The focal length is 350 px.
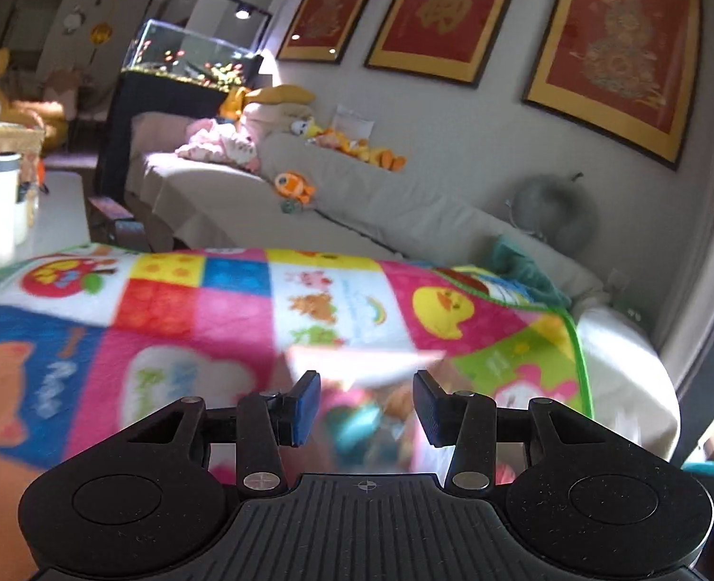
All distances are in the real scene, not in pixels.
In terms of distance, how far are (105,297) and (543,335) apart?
1.939ft

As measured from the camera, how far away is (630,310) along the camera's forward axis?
846 mm

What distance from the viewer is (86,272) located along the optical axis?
0.357 m

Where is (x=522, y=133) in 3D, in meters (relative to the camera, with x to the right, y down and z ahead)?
(0.648, -0.622, 1.197)

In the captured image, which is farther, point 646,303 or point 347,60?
point 347,60

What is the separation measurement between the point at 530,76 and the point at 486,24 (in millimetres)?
363

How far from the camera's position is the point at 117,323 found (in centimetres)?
31.7

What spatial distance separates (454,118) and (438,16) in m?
0.611

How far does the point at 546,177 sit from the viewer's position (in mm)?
1129

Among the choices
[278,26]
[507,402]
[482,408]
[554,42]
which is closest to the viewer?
[482,408]

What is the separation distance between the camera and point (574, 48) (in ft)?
3.218

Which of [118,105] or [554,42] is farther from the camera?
[118,105]

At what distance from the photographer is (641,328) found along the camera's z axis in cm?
76.9

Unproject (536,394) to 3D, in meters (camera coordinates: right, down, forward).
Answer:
(0.235, 0.136, 0.409)

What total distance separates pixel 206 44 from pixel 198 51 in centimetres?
7.4

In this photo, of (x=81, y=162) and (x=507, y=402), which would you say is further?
(x=81, y=162)

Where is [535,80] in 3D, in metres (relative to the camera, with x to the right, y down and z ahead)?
(0.715, -0.852, 1.120)

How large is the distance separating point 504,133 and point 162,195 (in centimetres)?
142.6

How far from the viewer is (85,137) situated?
2592 millimetres

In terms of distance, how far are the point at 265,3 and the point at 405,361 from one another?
3256 mm

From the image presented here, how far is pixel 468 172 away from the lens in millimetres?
1353

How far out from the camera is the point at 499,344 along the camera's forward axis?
504 mm

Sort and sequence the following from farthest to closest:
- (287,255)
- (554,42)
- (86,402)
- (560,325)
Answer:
1. (554,42)
2. (287,255)
3. (560,325)
4. (86,402)
